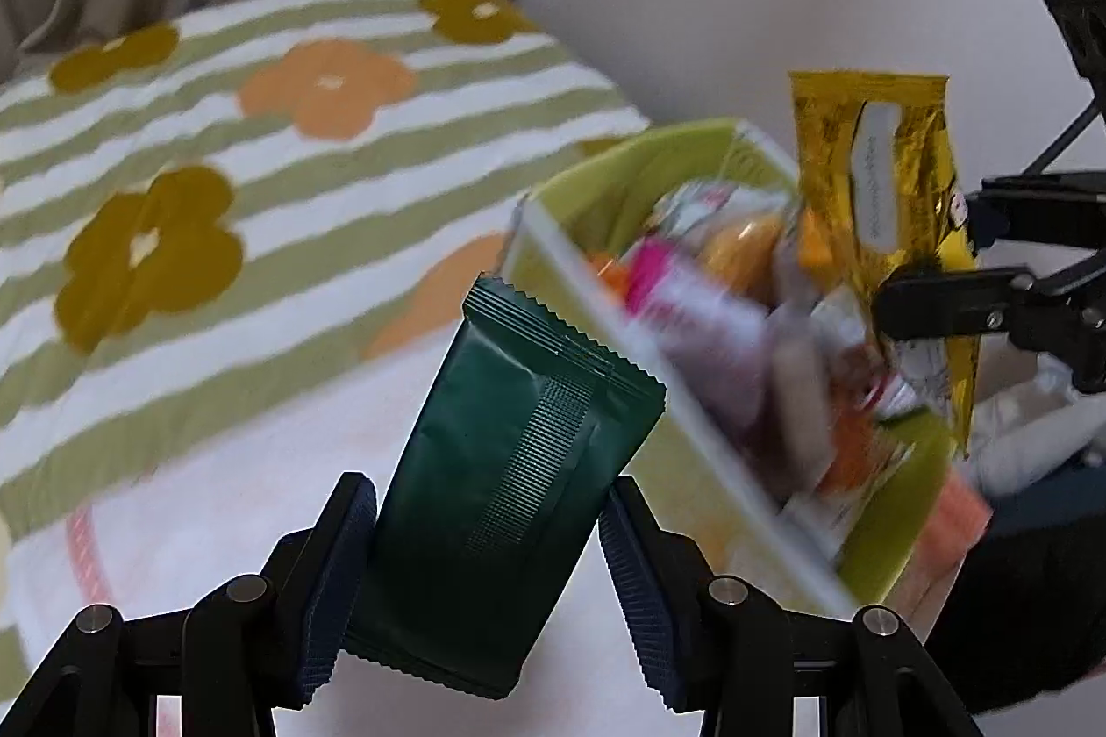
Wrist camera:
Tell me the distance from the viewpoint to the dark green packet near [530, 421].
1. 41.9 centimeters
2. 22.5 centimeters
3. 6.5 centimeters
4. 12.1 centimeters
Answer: 4. 12.1 centimeters
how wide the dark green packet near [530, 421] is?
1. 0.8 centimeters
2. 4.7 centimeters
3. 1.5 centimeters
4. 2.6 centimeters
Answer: 2. 4.7 centimeters
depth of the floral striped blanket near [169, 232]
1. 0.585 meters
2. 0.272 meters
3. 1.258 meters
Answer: 1. 0.585 meters
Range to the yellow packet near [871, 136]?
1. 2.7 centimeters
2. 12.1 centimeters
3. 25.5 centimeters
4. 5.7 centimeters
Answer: 2. 12.1 centimeters
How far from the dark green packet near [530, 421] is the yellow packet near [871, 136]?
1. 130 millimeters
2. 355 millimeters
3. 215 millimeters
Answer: 1. 130 millimeters
